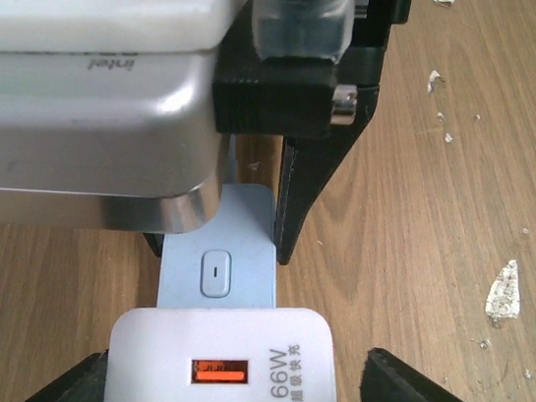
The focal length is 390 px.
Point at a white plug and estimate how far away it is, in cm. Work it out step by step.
Pixel: (210, 375)
Edges: (106, 376), (334, 376)
Span in pixels = 334 - 106 = 228 px
True span ≈ 5.0 cm
Depth = focal length · true span / span in pixels = 390 · 5.0 / 228 = 8.6 cm
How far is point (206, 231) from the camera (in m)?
0.149
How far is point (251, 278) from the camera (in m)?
0.141
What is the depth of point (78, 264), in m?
0.177
